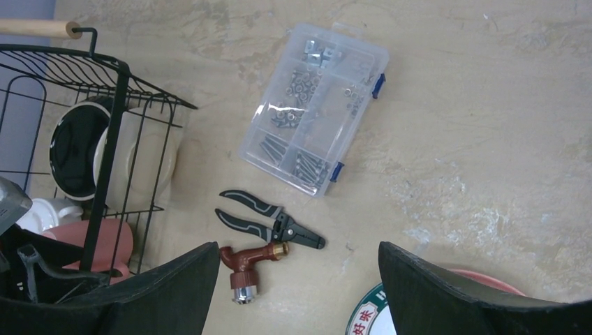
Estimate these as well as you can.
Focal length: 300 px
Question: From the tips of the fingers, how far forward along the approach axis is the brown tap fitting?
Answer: Roughly 0.148 m.

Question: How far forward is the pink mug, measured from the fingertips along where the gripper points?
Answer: 0.173 m.

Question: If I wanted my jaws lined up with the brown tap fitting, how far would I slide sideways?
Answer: 0.082 m to the left, approximately.

